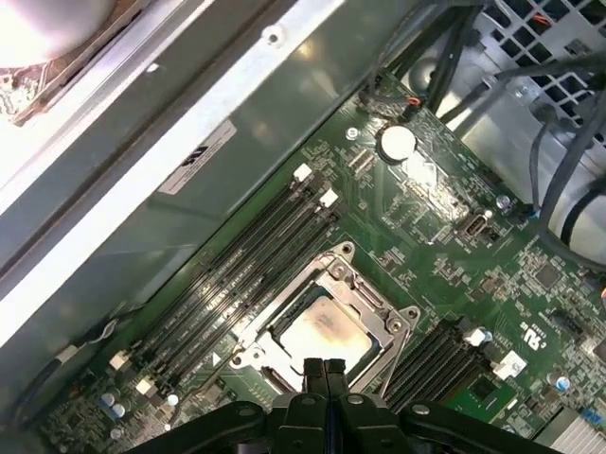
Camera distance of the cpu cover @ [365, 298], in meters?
0.220 m.
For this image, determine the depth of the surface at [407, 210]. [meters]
Roughly 0.227 m.
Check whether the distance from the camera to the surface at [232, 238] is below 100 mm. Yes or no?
no
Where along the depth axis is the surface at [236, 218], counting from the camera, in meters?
0.224 m.
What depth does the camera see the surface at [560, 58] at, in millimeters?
It's roughly 207 mm from the lens.
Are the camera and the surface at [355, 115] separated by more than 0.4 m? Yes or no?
no
